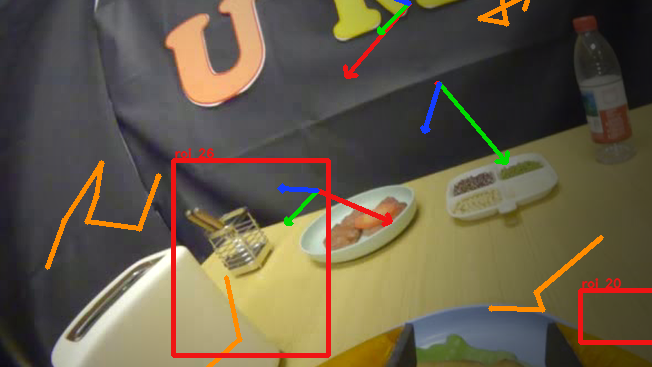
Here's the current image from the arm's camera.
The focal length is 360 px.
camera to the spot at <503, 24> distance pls 63.7 cm
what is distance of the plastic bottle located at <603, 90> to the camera 34.3 cm
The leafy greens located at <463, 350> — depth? 21.8 cm
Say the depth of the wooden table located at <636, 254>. 22.2 cm
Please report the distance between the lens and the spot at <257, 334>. 32.2 cm
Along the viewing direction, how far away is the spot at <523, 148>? 60.2 cm
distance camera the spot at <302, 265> 56.8 cm
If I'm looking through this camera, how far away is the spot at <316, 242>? 59.6 cm
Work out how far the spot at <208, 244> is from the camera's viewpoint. 107.3 cm
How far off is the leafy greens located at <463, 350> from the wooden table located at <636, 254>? 18.8 cm
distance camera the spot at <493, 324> 22.7 cm
